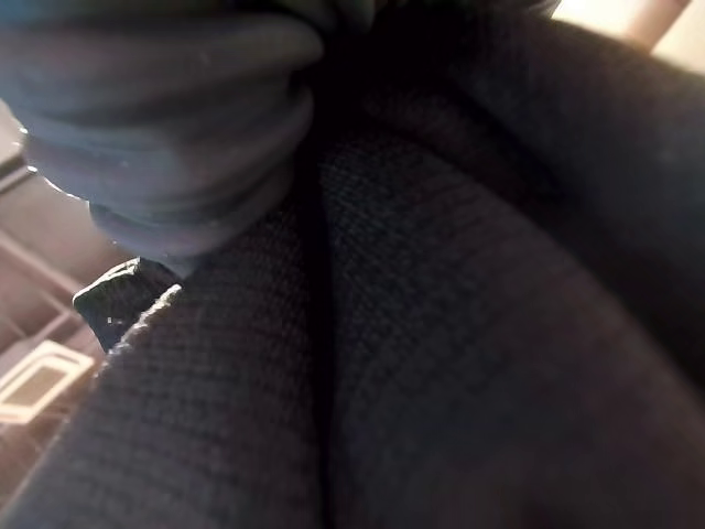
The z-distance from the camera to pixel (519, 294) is 4.5 centimetres.
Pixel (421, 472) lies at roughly 4.1 centimetres from the camera.
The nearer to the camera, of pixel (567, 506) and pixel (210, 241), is pixel (567, 506).
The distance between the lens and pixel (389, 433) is 4.5 centimetres.
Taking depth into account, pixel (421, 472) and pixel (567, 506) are 1.5 centimetres apart.
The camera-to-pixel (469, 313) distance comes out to 4.5 centimetres.
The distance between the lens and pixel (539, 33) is 5.4 centimetres.
